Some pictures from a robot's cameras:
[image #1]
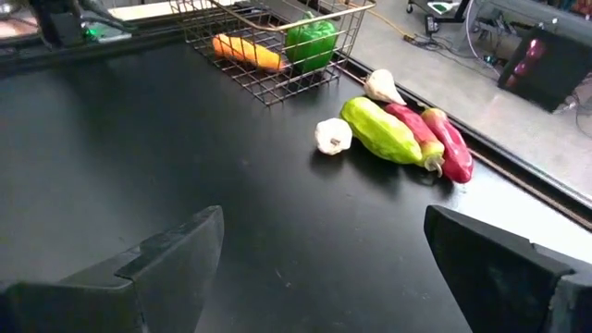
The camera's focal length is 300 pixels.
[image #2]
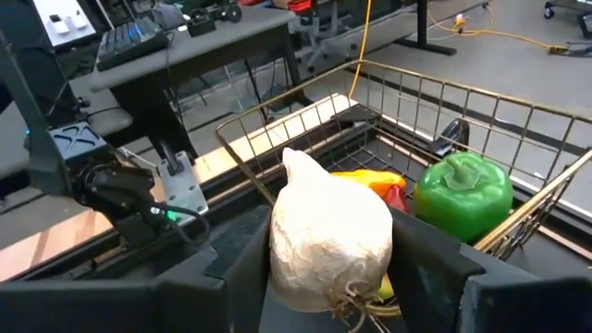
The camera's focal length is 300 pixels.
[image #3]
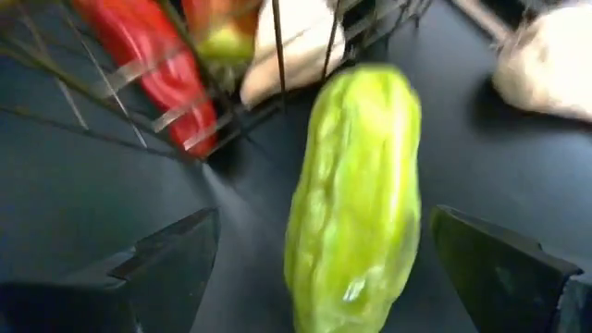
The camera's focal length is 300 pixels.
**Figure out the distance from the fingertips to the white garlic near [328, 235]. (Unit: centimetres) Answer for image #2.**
Approximately 2.5 centimeters.

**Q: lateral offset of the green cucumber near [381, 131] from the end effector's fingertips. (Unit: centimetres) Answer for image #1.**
Right by 8.5 centimeters.

